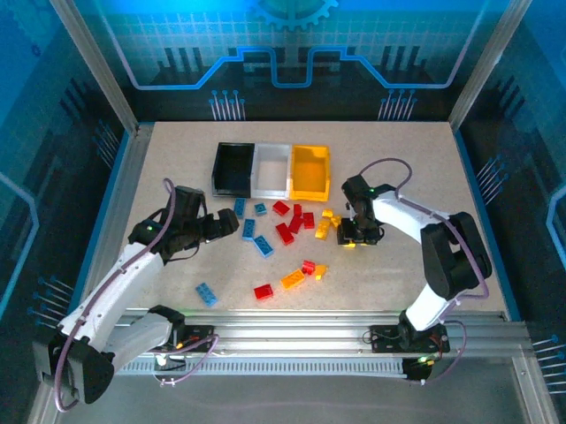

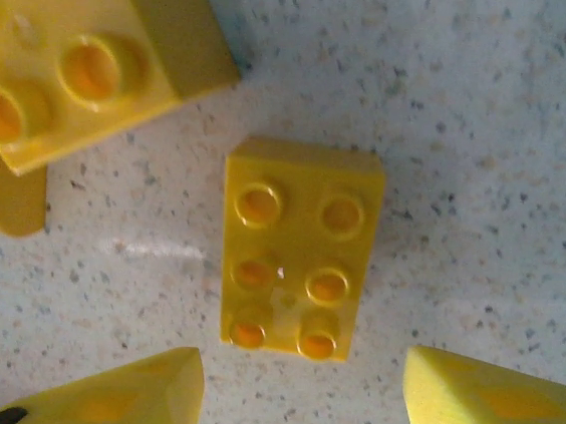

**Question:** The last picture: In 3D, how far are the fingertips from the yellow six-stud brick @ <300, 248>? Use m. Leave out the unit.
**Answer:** 0.030

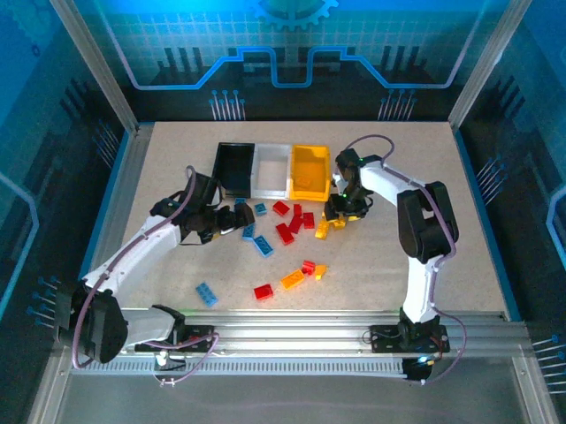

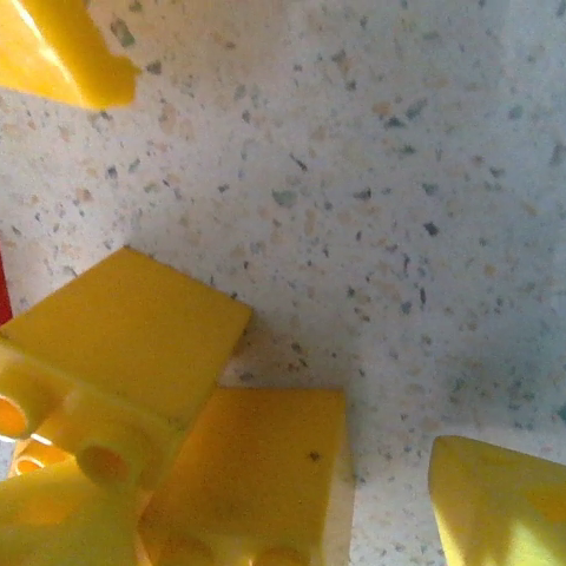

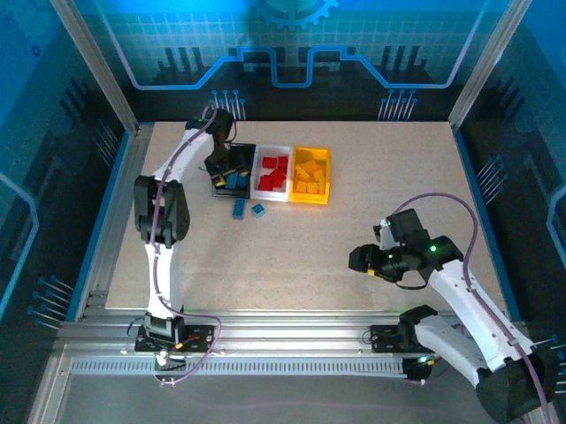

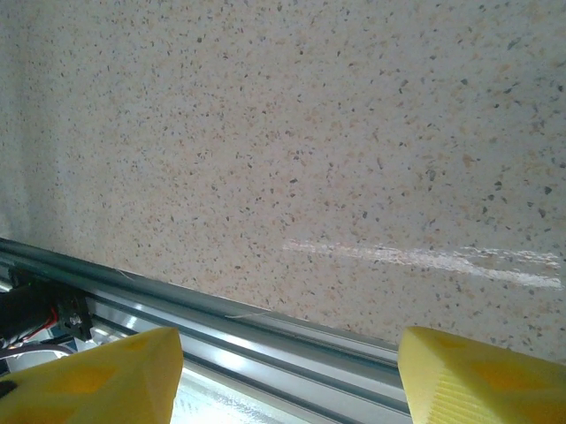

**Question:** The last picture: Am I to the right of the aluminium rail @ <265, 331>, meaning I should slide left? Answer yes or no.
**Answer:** yes

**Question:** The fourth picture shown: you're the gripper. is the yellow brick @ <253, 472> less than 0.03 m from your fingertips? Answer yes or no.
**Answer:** yes

